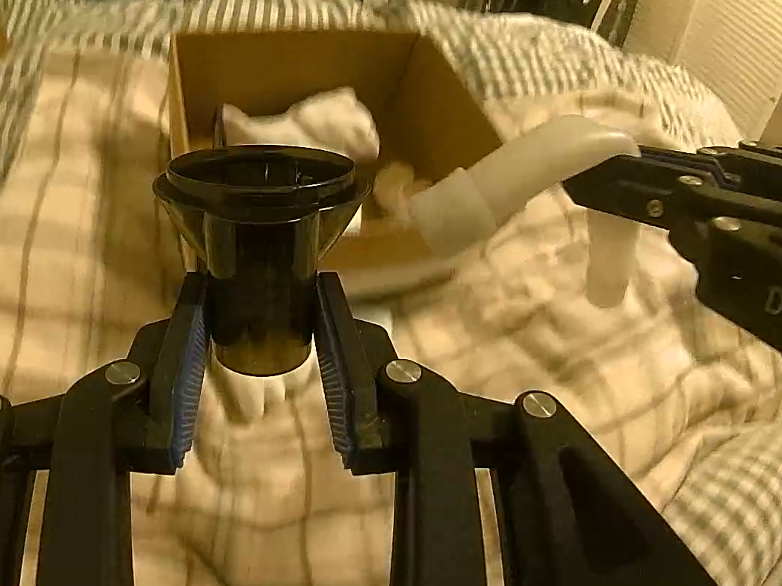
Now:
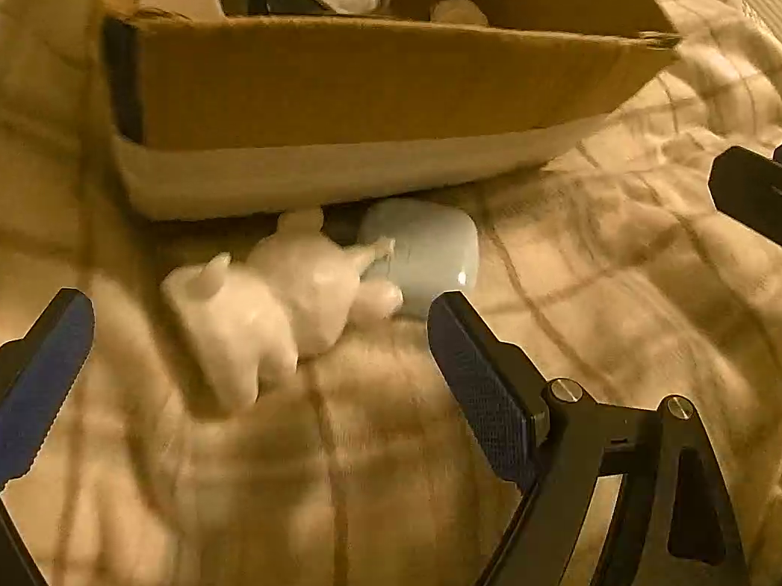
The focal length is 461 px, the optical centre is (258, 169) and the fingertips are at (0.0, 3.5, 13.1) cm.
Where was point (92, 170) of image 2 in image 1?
[168, 289]
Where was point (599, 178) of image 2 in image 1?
[486, 282]
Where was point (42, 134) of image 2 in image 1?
[139, 269]
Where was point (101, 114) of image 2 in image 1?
[173, 257]
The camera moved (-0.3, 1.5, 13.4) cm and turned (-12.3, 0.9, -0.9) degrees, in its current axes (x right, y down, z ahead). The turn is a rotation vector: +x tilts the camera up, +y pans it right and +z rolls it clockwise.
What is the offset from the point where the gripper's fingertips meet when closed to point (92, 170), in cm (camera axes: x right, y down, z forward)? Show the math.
Match in image 1: (168, 289)
Lens distortion: small
Corrected for the turn = (168, 289) rotated by (12.3, -0.9, 0.9) degrees = (162, 186)
Shift in x = 162 - 92 = 70 px
Pixels from centre = 162 - 258 = -96 px
Depth = (focal length · move right - pixels from centre · move ahead) / shift = (461 · (-0.3) - (-96) · 13.4) / 70 = (-138.3 - (-1286.4)) / 70 = 1148.1 / 70 = 16.4 cm
Right of the camera ≈ -6.2 cm
Down from the camera ≈ 0.0 cm
From the fingertips = (right, down, depth) - fingertips = (-6.2, 0.0, 16.4) - (0.0, 3.5, 13.1) = (-6.2, -3.5, 3.3) cm
If I closed now, would that point be between the fingertips? no
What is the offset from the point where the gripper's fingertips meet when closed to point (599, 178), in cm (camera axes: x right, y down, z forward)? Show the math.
Match in image 1: (486, 282)
Lens distortion: too large to triangulate
Depth ≈ 17.8 cm
Right of the camera ≈ 16.5 cm
Down from the camera ≈ 0.4 cm
From the fingertips = (right, down, depth) - fingertips = (16.5, 0.4, 17.8) - (0.0, 3.5, 13.1) = (16.5, -3.1, 4.7) cm
If I closed now, would that point be between the fingertips? no
